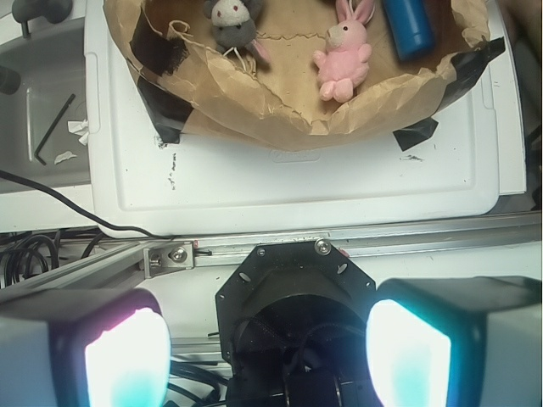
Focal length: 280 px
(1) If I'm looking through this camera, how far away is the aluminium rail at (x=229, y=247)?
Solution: 11.8 inches
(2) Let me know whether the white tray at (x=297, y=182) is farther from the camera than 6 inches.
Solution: yes
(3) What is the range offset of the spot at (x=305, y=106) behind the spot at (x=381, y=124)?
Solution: 4.0 inches
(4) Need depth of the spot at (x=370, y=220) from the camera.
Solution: 11.2 inches
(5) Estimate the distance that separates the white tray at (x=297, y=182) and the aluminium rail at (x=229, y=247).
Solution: 3.9 inches
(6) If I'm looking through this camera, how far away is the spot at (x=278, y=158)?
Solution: 11.5 inches
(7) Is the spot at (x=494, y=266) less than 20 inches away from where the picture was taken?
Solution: yes
